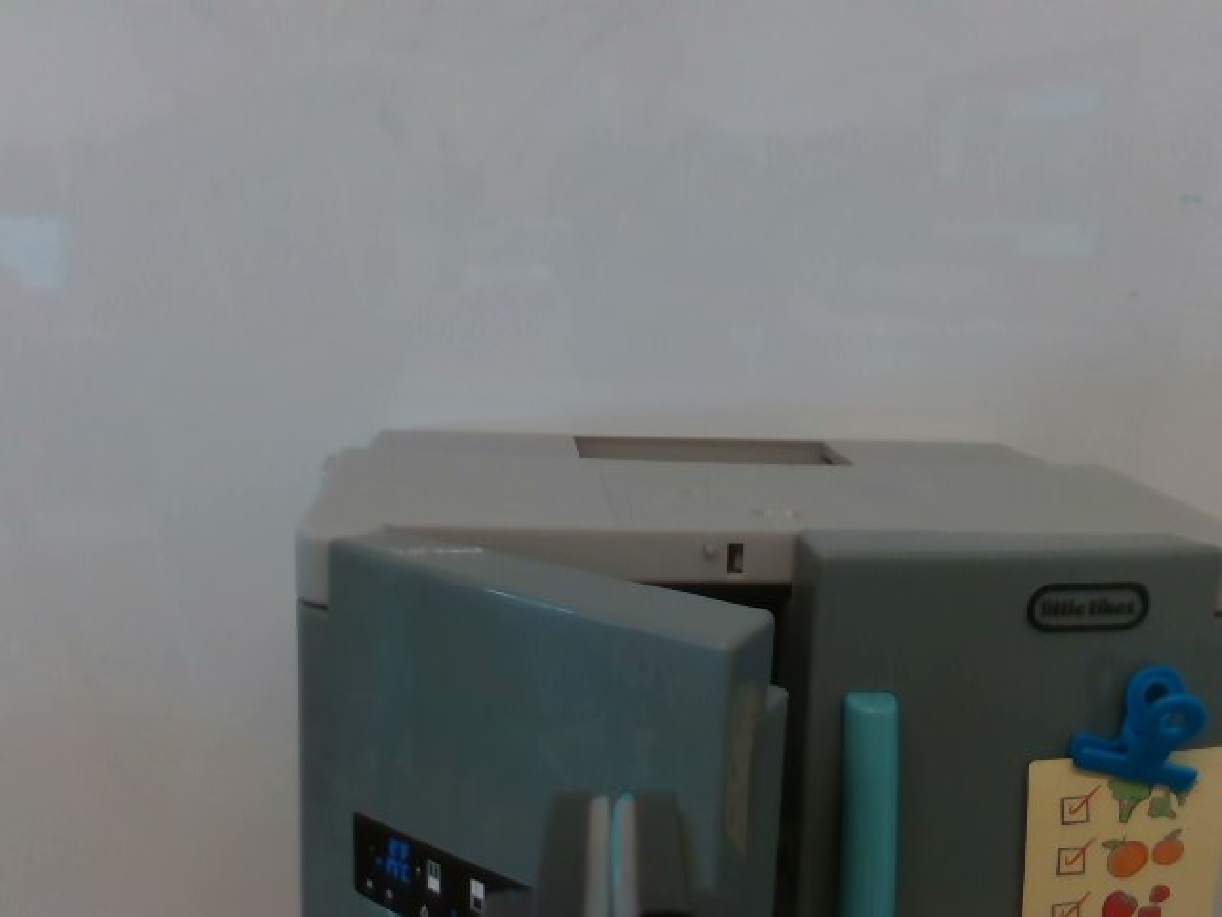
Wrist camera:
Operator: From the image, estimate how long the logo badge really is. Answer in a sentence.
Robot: That's around 0.045 m.
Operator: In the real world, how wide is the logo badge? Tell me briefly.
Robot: The logo badge: about 0.018 m.
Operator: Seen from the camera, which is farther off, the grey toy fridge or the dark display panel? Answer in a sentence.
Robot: The farther one is the grey toy fridge.
